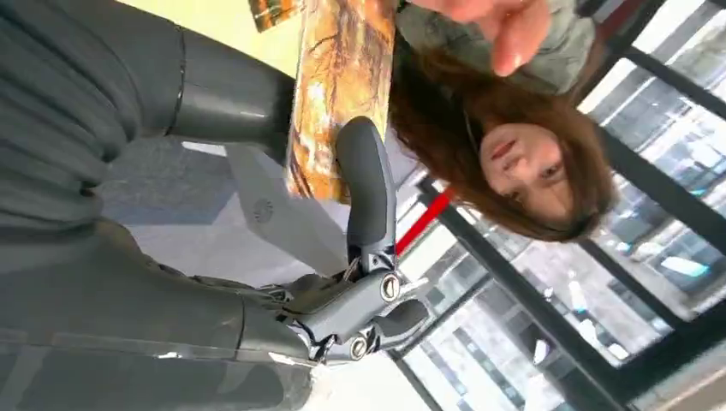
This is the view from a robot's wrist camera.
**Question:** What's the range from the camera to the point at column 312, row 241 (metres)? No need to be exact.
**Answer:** 1.3

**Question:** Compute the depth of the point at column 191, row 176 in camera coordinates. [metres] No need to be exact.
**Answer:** 1.8

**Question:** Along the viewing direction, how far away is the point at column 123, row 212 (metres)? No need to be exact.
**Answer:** 1.7

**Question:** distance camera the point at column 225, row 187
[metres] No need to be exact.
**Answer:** 2.1

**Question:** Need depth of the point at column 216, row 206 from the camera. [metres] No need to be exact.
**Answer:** 2.1

